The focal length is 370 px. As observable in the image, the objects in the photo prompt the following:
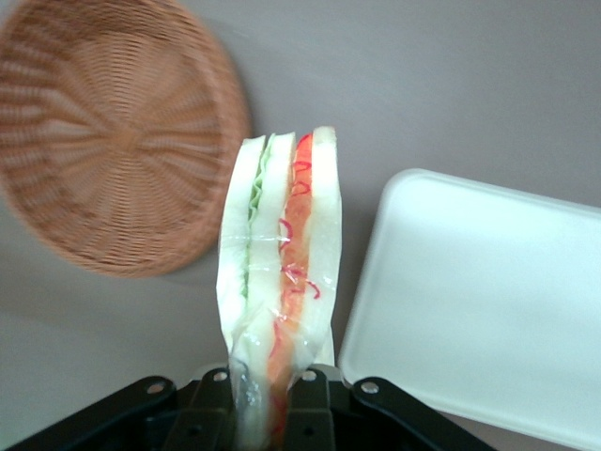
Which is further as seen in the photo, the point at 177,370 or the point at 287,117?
the point at 177,370

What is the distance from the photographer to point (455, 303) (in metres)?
0.404

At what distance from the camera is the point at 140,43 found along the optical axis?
1.223ft

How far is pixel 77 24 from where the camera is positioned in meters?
0.363

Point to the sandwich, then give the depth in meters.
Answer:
(282, 264), 0.137 meters

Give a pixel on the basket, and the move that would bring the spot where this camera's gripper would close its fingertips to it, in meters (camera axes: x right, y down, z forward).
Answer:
(113,132), offset (-0.199, -0.162, 0.238)

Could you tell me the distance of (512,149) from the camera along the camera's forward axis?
36.1cm

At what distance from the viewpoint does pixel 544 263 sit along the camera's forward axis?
380 millimetres

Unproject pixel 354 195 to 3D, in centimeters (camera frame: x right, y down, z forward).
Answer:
(5.6, -3.7, 39.5)

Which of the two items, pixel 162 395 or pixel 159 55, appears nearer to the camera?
pixel 162 395

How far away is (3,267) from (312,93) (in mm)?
465

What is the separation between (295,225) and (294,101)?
27.1cm

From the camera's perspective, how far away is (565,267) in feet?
1.240

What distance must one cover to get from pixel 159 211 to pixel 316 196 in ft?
1.029

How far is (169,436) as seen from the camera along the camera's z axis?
0.085 meters

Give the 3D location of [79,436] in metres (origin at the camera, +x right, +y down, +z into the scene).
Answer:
(-0.055, 0.051, 0.090)

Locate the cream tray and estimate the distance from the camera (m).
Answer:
(479, 301), 0.399 m

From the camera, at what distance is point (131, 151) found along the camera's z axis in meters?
0.404

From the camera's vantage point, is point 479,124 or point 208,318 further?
point 208,318

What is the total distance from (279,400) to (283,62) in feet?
1.128
